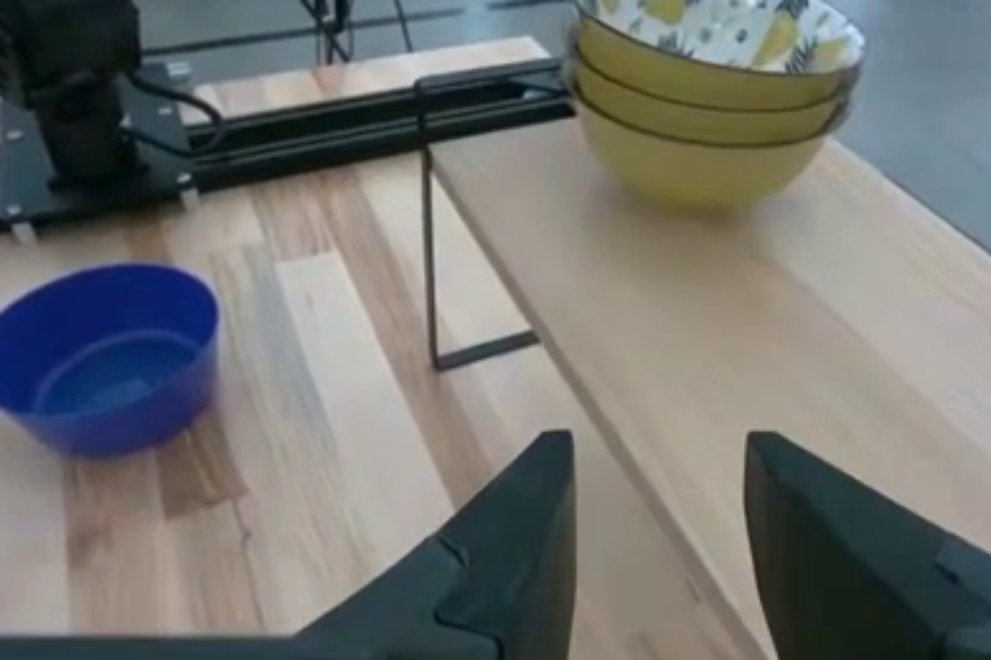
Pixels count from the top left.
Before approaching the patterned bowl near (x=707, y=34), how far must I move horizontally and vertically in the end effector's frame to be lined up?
Move the gripper 45 millimeters to the right and 44 millimeters up.
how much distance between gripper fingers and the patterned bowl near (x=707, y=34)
Something like 310 millimeters.
